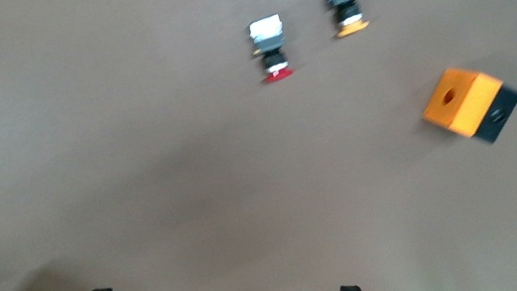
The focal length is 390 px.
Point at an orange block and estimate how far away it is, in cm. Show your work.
Location: (464, 93)
Edges: (448, 128), (476, 71)
Apparent size = √((476 - 448)² + (128 - 71)²) = 64 px
Actual size ≈ 7.5 cm
Depth = focal length × actual size / apparent size = 390 × 7.5 / 64 = 45.7 cm
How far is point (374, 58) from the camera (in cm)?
51.5
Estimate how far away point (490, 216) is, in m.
0.597
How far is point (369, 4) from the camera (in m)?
0.494
